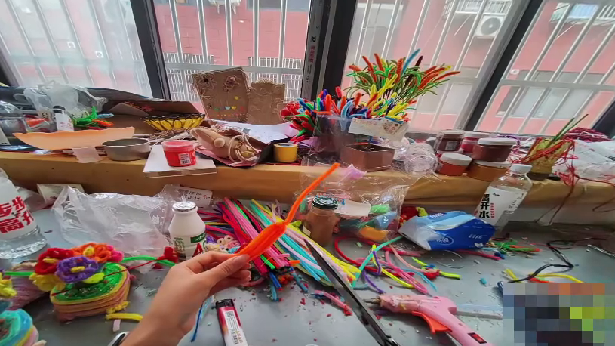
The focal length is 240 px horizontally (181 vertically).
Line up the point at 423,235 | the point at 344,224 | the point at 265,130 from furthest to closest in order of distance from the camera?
the point at 265,130
the point at 344,224
the point at 423,235

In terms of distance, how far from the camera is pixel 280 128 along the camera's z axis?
90.3 cm

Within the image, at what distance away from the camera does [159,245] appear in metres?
0.348

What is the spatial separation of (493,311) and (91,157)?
0.842m

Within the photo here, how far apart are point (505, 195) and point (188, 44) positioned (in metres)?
1.313

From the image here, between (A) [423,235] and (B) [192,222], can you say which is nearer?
(B) [192,222]

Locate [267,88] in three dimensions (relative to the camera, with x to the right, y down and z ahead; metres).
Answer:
(-0.178, -0.470, 1.076)

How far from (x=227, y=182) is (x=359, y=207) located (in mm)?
301

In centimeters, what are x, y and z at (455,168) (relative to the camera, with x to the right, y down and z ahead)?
(33.6, -0.8, 59.2)

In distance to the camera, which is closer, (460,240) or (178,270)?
(178,270)

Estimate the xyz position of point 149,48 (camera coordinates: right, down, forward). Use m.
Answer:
(-0.617, -0.632, 0.955)

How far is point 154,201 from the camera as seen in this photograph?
373mm

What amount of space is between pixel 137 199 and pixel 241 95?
874 millimetres

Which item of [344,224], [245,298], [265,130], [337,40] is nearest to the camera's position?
[245,298]

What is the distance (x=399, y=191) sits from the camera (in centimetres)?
50.8

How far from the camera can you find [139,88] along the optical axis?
1.115 m

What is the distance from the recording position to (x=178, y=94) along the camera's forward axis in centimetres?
106.9

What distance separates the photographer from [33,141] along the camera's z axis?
495 mm

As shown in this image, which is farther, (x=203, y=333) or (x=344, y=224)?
(x=344, y=224)

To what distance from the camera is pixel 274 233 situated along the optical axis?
0.819 feet

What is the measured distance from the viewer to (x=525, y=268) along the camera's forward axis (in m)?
0.470

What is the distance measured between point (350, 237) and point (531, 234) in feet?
1.598

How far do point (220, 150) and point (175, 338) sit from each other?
0.469 metres
